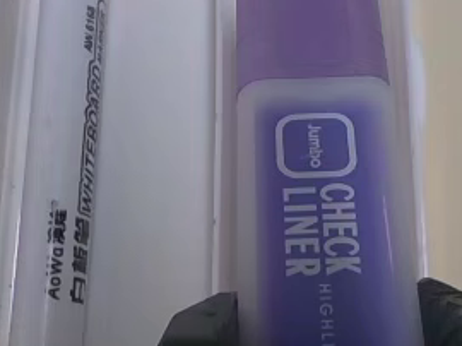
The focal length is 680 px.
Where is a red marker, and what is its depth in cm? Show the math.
Location: (59, 319)
Edge pixels: (21, 225), (91, 232)
Size in pixels = √((91 − 21)² + (232 − 225)²) = 70 px
Real size ≈ 1.4 cm
Distance from the camera = focal length × real size ÷ size in pixels = 680 × 1.4 ÷ 70 = 13.6 cm
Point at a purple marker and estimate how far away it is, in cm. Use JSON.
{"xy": [325, 336], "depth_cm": 8.3}
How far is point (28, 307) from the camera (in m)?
0.135
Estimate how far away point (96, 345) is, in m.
0.141
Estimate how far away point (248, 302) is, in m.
0.089
